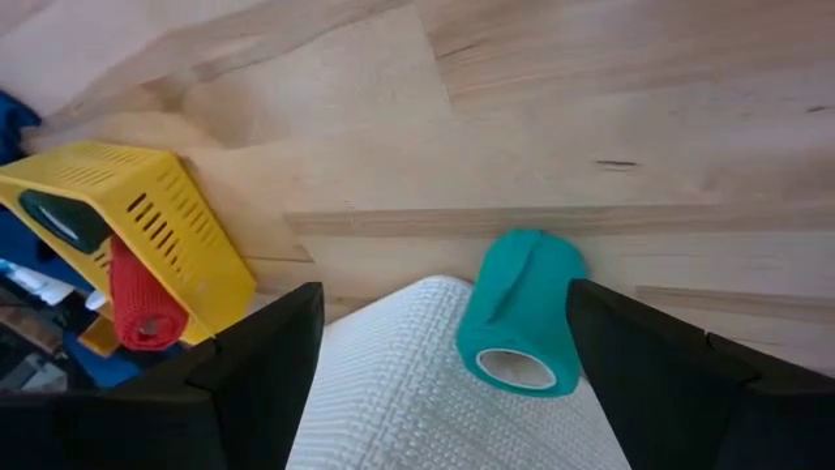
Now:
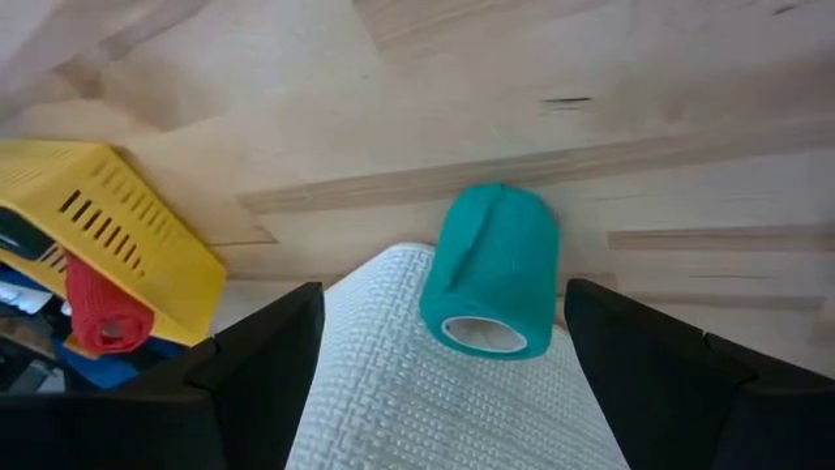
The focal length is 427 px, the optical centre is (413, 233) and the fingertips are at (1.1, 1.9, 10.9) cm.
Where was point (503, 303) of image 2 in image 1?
[540, 340]
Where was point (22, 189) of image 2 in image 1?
[98, 187]
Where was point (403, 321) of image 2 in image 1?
[436, 349]
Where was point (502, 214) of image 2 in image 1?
[541, 258]
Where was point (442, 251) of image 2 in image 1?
[483, 286]
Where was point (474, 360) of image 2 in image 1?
[498, 394]
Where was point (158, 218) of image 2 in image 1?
[205, 227]
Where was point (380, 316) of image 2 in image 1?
[414, 342]
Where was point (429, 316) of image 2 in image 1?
[465, 346]
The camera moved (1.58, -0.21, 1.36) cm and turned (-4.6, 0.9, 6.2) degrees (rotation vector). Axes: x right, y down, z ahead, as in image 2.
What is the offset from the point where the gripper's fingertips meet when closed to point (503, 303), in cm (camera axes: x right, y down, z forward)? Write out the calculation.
In image 1: (540, 340)
Lens distortion: small
With the camera's turn undone = (540, 340) rotated by (4.6, -0.9, -6.2) degrees = (540, 290)
Parallax in x = 540 − 503 = 37 px
Pixels from centre = 540 − 413 = 127 px
Depth = (focal length × move right − pixels from centre × move ahead) / parallax = (427 × 1.58 − 127 × 1.36) / 37 = (674.66 − 172.72) / 37 = 501.94 / 37 = 13.6 cm
Right of the camera = (x − centre x) × depth / focal length = (503 − 413) × 13.6 / 427 = 2.9 cm
Down from the camera = (y − centre y) × depth / focal length = (303 − 233) × 13.6 / 427 = 2.2 cm
Offset = (right, down, depth) − fingertips = (2.9, 2.2, 13.6) − (1.1, 1.9, 10.9) = (1.8, 0.3, 2.7) cm
Would the fingertips close on that exact spot? no
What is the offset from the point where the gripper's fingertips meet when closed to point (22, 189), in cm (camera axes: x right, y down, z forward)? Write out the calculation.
In image 1: (98, 187)
Lens distortion: small
With the camera's turn undone = (98, 187) rotated by (4.6, -0.9, -6.2) degrees = (80, 187)
Parallax in x = 80 − 22 = 58 px
Pixels from centre = 80 − 413 = -333 px
Depth = (focal length × move right − pixels from centre × move ahead) / parallax = (427 × 1.58 − (-333) × 1.36) / 58 = (674.66 − (-452.88)) / 58 = 1127.54 / 58 = 19.4 cm
Right of the camera ≈ -18.0 cm
Down from the camera ≈ -2.0 cm
Offset = (right, down, depth) − fingertips = (-18.0, -2.0, 19.4) − (1.1, 1.9, 10.9) = (-19.1, -3.9, 8.5) cm
Would the fingertips close on that exact spot? no
